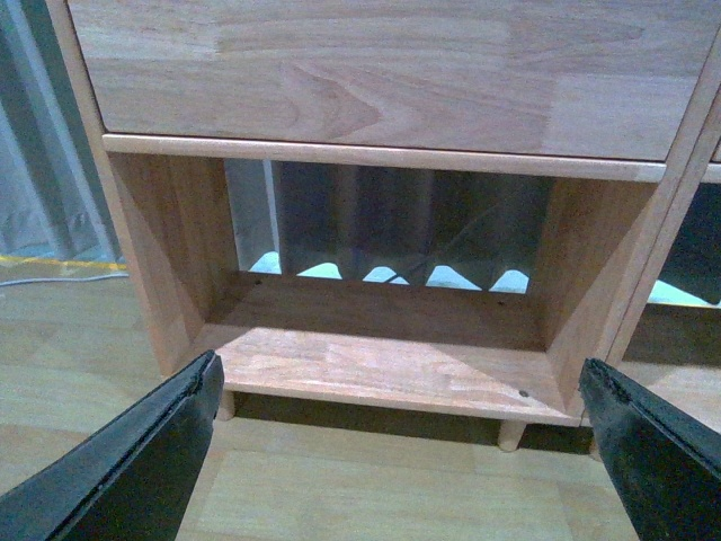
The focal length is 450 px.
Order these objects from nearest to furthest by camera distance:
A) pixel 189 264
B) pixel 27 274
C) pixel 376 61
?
pixel 376 61, pixel 189 264, pixel 27 274

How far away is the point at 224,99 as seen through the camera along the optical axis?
41.6 cm

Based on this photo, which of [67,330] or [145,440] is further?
[67,330]

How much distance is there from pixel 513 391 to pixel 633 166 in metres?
0.361

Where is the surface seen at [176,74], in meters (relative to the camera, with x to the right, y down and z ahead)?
(-0.170, -0.187, 0.413)

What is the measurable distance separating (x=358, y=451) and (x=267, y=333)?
237 millimetres

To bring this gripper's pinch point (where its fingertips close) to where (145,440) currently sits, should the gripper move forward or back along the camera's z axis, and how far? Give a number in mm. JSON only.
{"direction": "back", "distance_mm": 30}

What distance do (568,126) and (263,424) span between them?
0.603 m

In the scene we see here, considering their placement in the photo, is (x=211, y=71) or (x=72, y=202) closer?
(x=211, y=71)

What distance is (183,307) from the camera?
2.135ft

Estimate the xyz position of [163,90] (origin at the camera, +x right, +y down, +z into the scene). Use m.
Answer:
(-0.185, -0.176, 0.421)

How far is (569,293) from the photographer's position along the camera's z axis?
23.52 inches

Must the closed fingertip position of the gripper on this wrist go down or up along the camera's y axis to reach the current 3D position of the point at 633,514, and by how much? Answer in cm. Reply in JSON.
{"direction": "down", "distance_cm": 2.4}

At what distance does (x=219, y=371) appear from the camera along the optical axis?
0.099 meters

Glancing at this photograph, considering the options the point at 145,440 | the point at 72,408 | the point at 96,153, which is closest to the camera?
the point at 145,440

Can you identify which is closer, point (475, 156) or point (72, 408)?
point (475, 156)

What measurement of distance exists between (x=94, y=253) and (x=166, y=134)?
2.678 ft

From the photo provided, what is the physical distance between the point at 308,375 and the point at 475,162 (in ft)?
1.317

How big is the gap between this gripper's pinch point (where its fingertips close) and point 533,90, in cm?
35.5

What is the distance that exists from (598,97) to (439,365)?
1.408 feet

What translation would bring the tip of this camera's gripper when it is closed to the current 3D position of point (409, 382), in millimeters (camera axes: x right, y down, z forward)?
(63, 133, 555)

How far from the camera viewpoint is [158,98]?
426 mm

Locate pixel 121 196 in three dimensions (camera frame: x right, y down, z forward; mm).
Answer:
(-260, -87, 486)

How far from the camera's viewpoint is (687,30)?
1.138 ft

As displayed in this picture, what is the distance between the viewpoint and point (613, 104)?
1.228ft

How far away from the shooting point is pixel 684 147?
0.384 metres

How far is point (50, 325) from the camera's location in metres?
0.976
